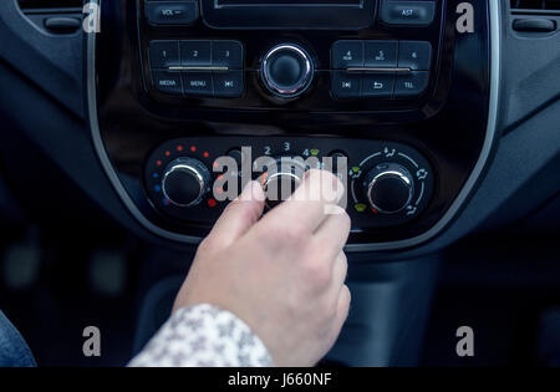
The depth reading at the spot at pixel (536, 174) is 56 cm.
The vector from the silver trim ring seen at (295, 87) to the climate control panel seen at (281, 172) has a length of 5 cm.
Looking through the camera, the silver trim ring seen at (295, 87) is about 50 cm away.
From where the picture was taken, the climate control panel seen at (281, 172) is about 50 cm away.
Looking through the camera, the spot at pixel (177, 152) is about 54 cm away.
